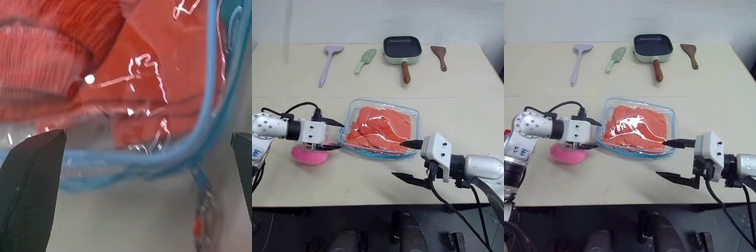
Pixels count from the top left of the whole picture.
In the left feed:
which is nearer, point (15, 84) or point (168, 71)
Point (168, 71).

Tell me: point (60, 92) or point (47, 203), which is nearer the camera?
Point (47, 203).

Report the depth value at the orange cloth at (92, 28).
~14.5 cm.

